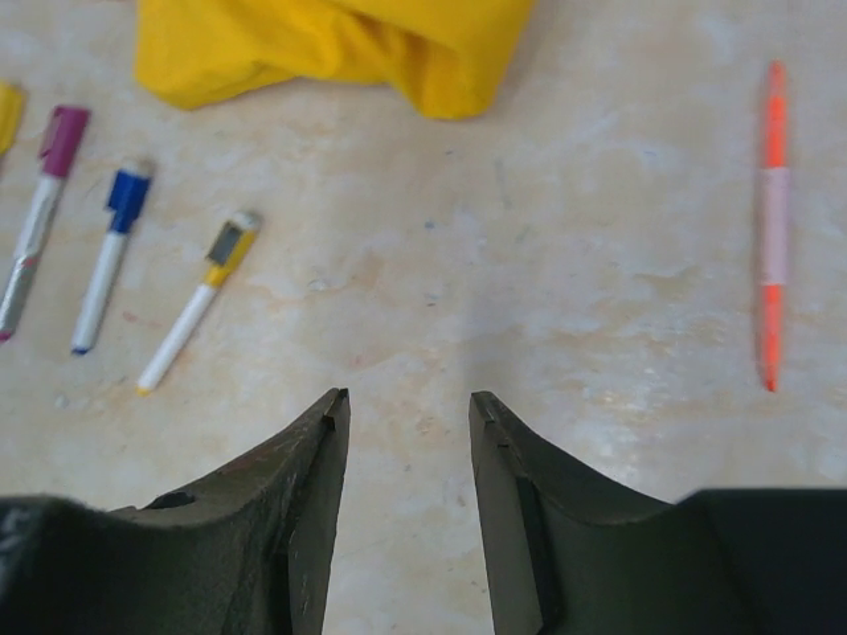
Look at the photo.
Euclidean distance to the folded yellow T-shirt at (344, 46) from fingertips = 6.2in
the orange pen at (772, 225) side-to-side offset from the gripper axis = Right: 6.0in
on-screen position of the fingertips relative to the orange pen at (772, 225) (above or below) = Below
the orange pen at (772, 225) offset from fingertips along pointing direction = 3.5in
